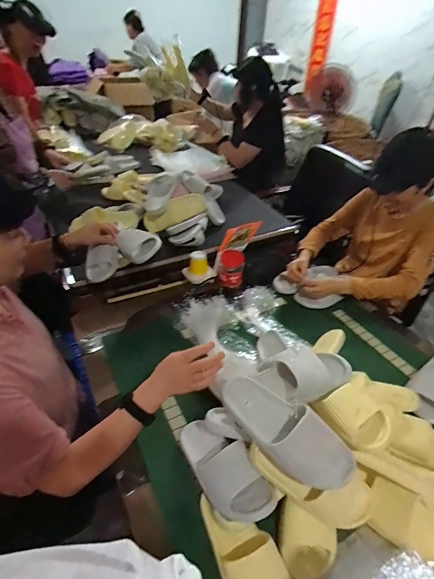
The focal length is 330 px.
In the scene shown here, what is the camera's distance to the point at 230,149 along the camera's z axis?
176.2cm

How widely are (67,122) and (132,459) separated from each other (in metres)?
2.01

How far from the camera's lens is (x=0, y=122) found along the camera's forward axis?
3.557 ft

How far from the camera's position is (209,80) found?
244.7 centimetres

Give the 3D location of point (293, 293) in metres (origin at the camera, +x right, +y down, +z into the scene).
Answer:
(0.269, 0.012, 1.159)

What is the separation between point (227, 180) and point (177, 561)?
1586 mm

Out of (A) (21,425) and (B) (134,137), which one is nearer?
(A) (21,425)

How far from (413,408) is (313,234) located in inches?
27.75

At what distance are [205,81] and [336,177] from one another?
4.561ft

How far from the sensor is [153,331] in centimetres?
101.1

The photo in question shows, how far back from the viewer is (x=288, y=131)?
2645 millimetres

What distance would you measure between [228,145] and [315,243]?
85.3 cm

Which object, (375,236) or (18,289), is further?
(375,236)

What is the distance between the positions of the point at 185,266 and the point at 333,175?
108.8 cm

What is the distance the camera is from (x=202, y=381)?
62.6cm

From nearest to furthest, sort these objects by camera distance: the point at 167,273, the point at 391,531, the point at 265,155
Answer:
the point at 391,531 → the point at 167,273 → the point at 265,155

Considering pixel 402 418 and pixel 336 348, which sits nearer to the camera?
pixel 402 418

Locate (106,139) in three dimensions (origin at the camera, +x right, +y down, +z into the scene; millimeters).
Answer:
(-643, -872, 1926)

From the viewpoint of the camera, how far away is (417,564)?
22.47 inches

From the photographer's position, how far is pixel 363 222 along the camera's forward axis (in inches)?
48.34

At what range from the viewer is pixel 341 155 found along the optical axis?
5.677 ft

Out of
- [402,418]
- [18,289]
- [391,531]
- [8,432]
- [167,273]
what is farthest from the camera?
[167,273]

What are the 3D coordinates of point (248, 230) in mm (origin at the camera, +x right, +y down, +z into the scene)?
(109, -207, 1165)
